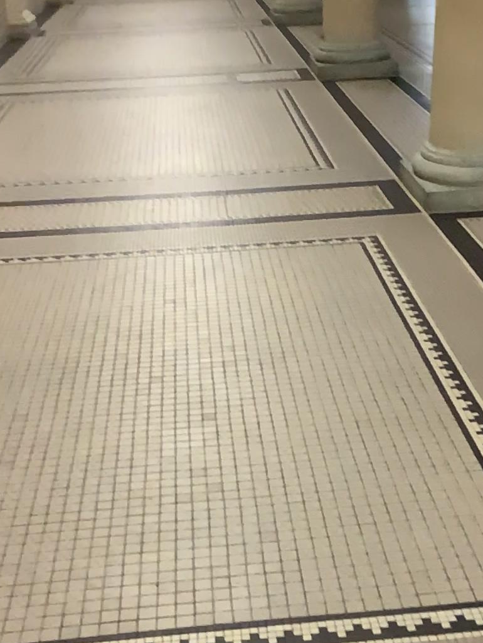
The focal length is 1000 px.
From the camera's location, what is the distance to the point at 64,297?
168 inches

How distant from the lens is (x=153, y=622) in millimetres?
2272

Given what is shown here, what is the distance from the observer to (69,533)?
2629 mm

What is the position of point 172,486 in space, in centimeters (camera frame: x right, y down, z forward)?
(-20, 47, 283)

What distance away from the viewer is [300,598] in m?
2.32

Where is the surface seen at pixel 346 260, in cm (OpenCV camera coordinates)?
(47, -27, 450)

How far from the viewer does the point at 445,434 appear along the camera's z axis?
3.01 metres

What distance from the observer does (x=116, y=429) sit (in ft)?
10.4

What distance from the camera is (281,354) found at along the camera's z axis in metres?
3.61

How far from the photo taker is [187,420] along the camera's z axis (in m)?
3.19

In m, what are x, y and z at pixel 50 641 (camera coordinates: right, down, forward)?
(-0.43, 0.72, 2.23)

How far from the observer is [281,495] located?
275 cm
